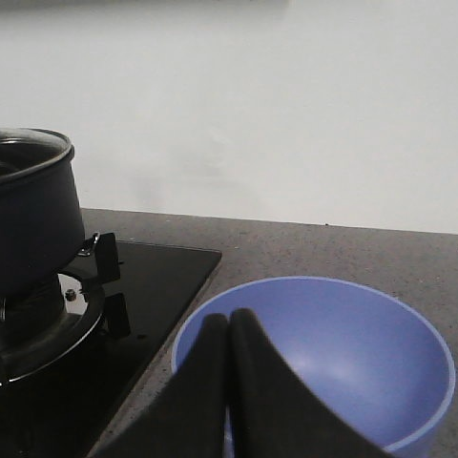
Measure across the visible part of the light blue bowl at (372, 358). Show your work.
True span ≈ 14.8 cm
Edge pixels: (204, 303), (451, 398)
Span in the image = sqrt((451 - 204)^2 + (398 - 303)^2) = 265 px
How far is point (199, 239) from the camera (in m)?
0.560
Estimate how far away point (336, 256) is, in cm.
50.6
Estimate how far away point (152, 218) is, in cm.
62.6
